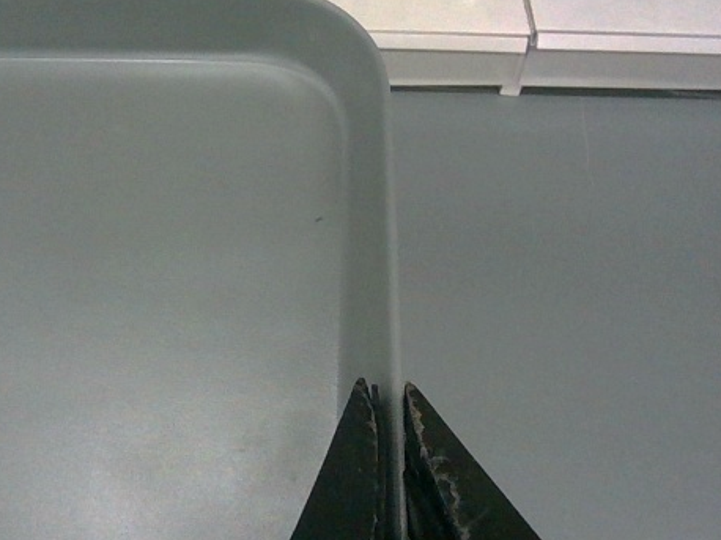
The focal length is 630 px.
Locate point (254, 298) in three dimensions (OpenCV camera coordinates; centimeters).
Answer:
(-2.0, 0.5, 11.8)

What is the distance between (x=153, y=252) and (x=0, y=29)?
0.072 metres

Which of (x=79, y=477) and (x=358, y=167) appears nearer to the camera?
(x=79, y=477)

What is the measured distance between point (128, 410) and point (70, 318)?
0.87 inches

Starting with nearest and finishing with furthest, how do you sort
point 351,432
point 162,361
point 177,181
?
point 351,432 < point 162,361 < point 177,181

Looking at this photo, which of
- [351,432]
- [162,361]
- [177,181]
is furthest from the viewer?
[177,181]

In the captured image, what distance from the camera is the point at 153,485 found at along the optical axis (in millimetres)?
99

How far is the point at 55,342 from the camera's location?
0.111 metres

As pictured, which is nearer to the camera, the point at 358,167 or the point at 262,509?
the point at 262,509

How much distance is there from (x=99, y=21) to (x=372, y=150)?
0.072m

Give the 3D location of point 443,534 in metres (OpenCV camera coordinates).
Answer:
(0.009, 0.030, 0.072)

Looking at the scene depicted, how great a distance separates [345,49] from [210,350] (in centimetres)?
7.4

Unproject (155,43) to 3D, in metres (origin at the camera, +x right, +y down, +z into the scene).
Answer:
(-0.049, -0.054, 0.147)

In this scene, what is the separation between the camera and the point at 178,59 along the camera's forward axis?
149 millimetres

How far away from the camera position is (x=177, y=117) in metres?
0.141

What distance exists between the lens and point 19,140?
136 millimetres

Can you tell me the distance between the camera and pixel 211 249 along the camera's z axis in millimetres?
123

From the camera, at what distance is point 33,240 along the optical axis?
0.399ft

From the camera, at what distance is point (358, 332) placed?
4.54 inches

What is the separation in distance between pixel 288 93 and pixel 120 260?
0.184 feet

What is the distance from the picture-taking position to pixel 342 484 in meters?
0.074

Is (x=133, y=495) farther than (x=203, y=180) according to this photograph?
No
